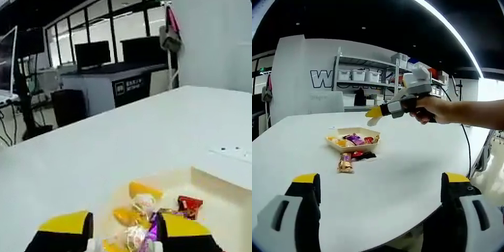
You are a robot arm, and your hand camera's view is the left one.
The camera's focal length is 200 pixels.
[INFO] camera depth of the shallow tray located at (239, 206): 0.24 metres
[INFO] camera range to the point at (84, 71): 2.72 metres
[INFO] the point at (149, 226) depth value: 0.22 metres
[INFO] the point at (134, 31) camera distance: 3.75 metres
[INFO] the point at (224, 212) camera range: 0.25 metres
[INFO] measured distance the shallow tray located at (239, 206) to the point at (149, 226): 0.13 metres
[INFO] depth of the point at (153, 76): 2.52 metres
